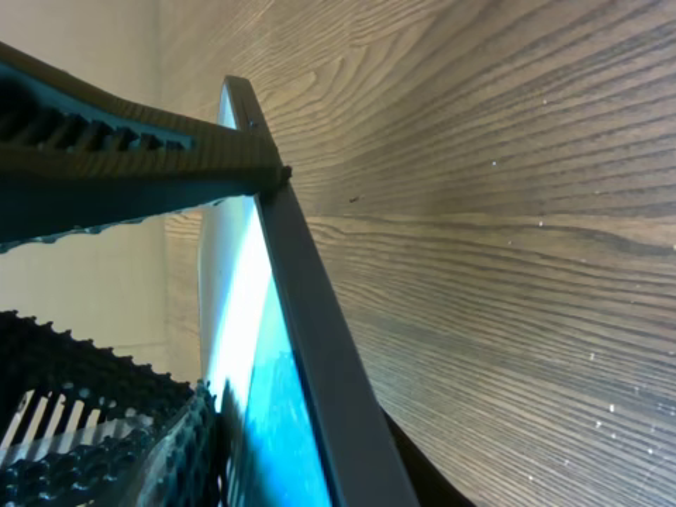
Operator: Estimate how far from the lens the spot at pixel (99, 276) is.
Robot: Roughly 71.2 cm.
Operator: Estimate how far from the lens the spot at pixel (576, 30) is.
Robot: Roughly 21.5 cm.
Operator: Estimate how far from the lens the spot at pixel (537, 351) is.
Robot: Roughly 23.9 cm.
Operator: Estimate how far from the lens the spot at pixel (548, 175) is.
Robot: Roughly 22.9 cm.
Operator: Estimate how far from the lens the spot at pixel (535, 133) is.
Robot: Roughly 23.3 cm.
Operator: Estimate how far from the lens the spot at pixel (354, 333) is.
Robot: Roughly 35.7 cm.
